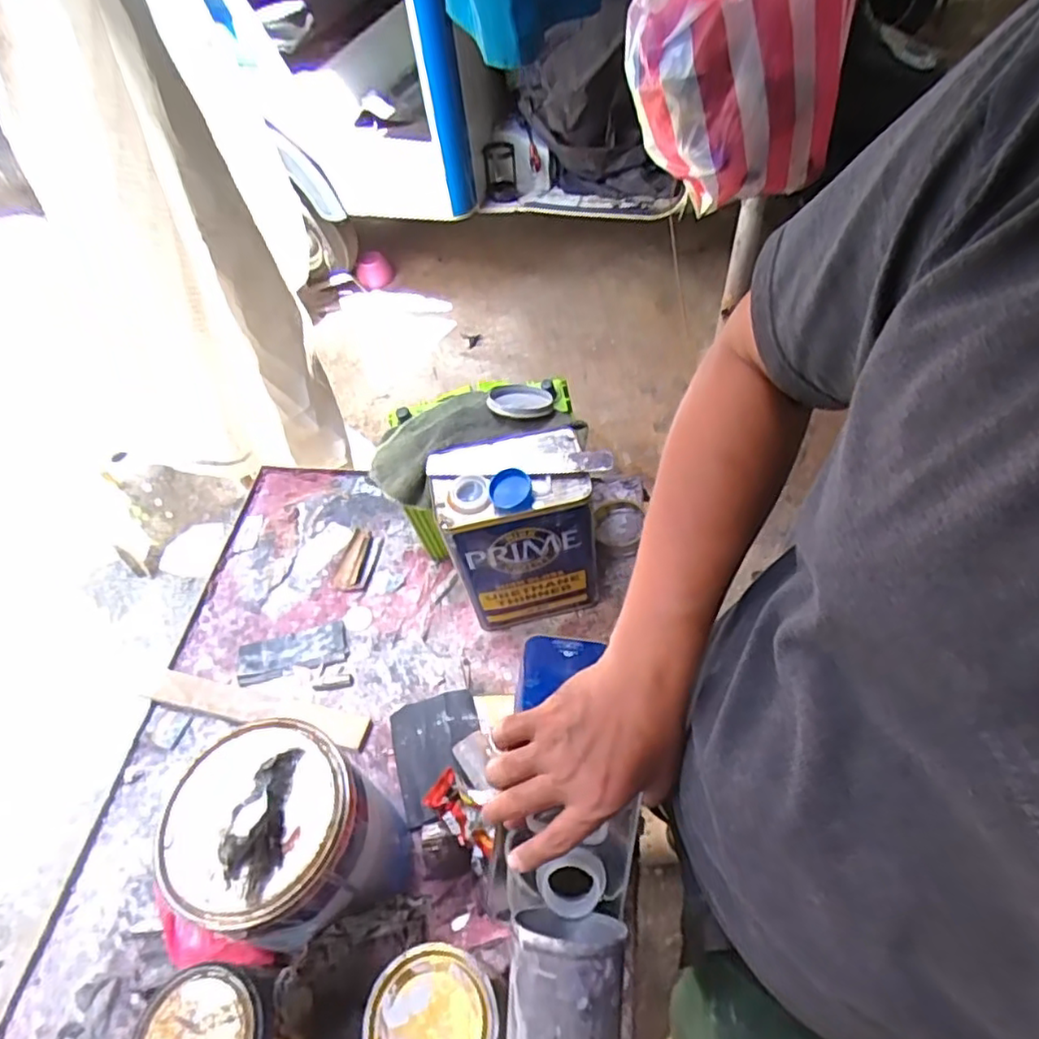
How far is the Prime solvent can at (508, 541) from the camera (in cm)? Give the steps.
Edges: (501, 439), (537, 619)
Actual span ≈ 22.3 cm
Apparent span = √((537 − 501)² + (619 − 439)²) = 184 px
Focal length ≈ 650 px
Distance = focal length × actual span / apparent span = 650 × 22.3 / 184 = 78.8 cm
